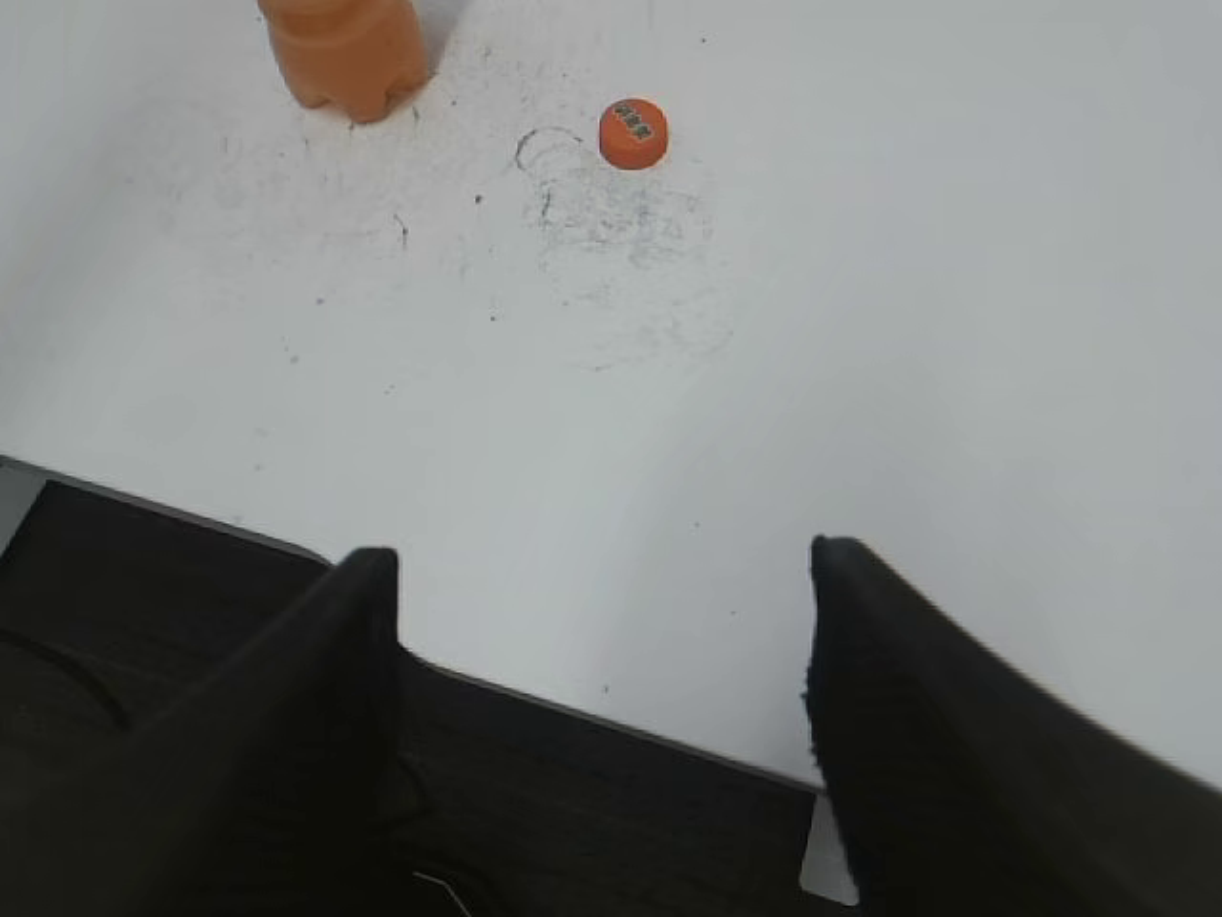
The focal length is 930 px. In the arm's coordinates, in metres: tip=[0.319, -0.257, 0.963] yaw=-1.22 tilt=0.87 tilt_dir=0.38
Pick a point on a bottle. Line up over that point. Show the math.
Bottle: at (354, 56)
Spot straight below the gripper: (631, 838)
Error right in the picture ≈ -0.101 m
Error up in the picture ≈ 0.268 m
Picture right, in the arm's axes = (cos(yaw), sin(yaw)) = (cos(-1.22), sin(-1.22)) = (0.344, -0.939)
Picture up, in the arm's axes = (-sin(yaw), cos(yaw)) = (0.939, 0.344)
Move = error right × picture right + error up × picture up = -0.101 × (0.344, -0.939) + 0.268 × (0.939, 0.344) = (0.217, 0.187) m
Target = tip + move = (0.319, -0.257) + (0.217, 0.187) = (0.536, -0.070) m
Length of the move = √(0.217² + 0.187²) = 0.286 m
Lined up to begin with (within 0.02 m)? 0.286 ≥ 0.02, so no
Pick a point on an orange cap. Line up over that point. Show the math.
Orange cap: at (634, 134)
Spot straight below the gripper: (631, 838)
Error right in the picture ≈ 0.011 m
Error up in the picture ≈ 0.246 m
Picture right, in the arm's axes = (cos(yaw), sin(yaw)) = (cos(-1.22), sin(-1.22)) = (0.344, -0.939)
Picture up, in the arm's axes = (-sin(yaw), cos(yaw)) = (0.939, 0.344)
Move = error right × picture right + error up × picture up = 0.011 × (0.344, -0.939) + 0.246 × (0.939, 0.344) = (0.235, 0.074) m
Target = tip + move = (0.319, -0.257) + (0.235, 0.074) = (0.554, -0.183) m
Length of the move = √(0.235² + 0.074²) = 0.246 m
Lined up to begin with (within 0.02 m)? 0.246 ≥ 0.02, so no
